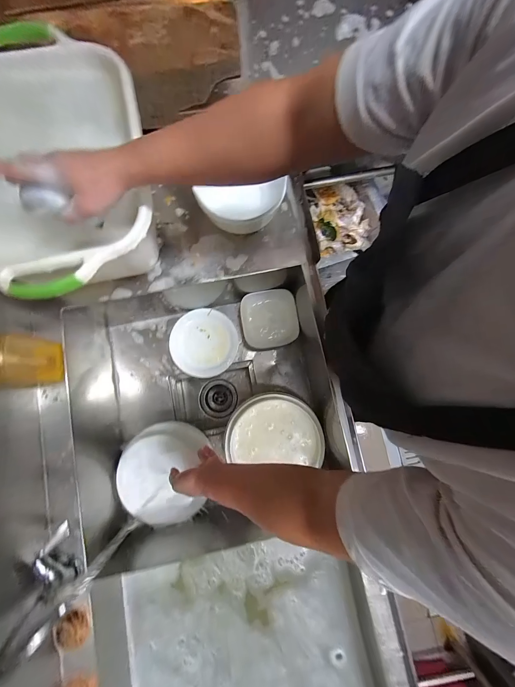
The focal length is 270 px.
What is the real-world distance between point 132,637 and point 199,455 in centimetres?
40.0

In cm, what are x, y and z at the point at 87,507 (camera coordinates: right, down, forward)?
(-40.4, 39.1, 64.7)

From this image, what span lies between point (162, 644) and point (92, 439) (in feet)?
1.563

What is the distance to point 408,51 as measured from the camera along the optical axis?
217mm

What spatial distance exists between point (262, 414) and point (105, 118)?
2.439 feet

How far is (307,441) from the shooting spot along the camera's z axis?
70.4 centimetres

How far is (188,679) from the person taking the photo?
60.4cm

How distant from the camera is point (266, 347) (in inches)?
29.33

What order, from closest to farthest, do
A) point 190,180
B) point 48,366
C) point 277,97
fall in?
1. point 277,97
2. point 190,180
3. point 48,366

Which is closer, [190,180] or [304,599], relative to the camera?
[190,180]

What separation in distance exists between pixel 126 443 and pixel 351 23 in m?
1.227

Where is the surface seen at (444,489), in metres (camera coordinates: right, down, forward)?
(0.135, 0.106, 0.200)

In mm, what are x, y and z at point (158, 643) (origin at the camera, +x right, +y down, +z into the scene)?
(-218, 661, 607)

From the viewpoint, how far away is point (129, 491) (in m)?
0.643

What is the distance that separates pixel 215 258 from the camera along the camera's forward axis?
1.972ft

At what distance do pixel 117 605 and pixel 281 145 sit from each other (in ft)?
3.311

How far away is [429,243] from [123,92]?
2.076 feet

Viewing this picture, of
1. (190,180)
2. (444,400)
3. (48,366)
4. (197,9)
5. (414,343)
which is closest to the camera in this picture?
(444,400)

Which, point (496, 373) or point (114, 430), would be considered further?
point (114, 430)

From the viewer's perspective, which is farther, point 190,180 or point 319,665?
point 319,665

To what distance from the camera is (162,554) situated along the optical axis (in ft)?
1.820

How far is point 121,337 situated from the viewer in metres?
0.781

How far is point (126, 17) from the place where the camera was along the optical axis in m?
0.659
